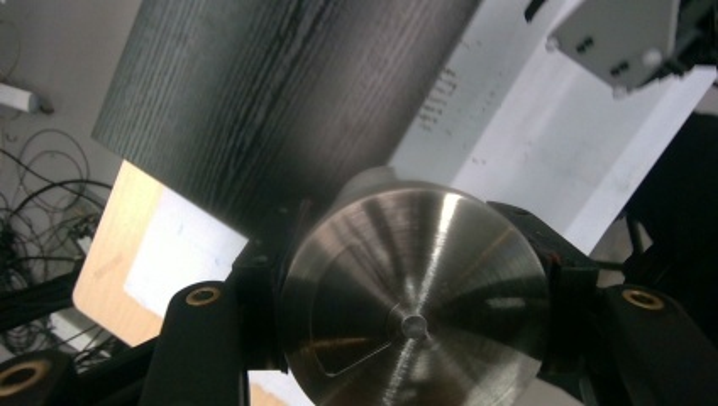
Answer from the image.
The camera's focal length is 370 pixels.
1. farther from camera: the spot at [414, 193] than the spot at [24, 63]?
A. Yes B. No
B.
2. Quick one: the spot at [171, 212] or the spot at [388, 220], which is farther out from the camera?
A. the spot at [171, 212] B. the spot at [388, 220]
A.
3. Quick one: depth of the spot at [334, 332]?
A. 14.8 cm B. 7.4 cm
B.
4. The spot at [353, 252] closer than 4.1 cm to the lens?
A. Yes B. No
B.
5. From where this photo was taken, how far away is the spot at [449, 237]?
A. 7.2 cm B. 58.3 cm C. 29.0 cm D. 14.4 cm
A.
6. Estimate the true distance between the spot at [171, 212] and the spot at [414, 193].
A. 10.6 cm B. 18.0 cm C. 51.8 cm D. 30.5 cm
C.
